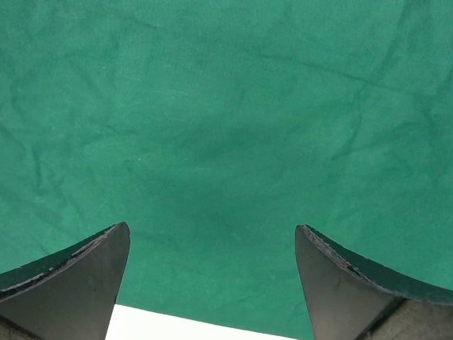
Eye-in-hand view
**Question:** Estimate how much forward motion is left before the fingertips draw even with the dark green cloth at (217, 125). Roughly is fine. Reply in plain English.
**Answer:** The dark green cloth is 16 cm ahead.

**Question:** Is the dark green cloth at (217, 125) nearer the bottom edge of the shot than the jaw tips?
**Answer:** No.

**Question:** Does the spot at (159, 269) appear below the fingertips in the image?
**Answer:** Yes.

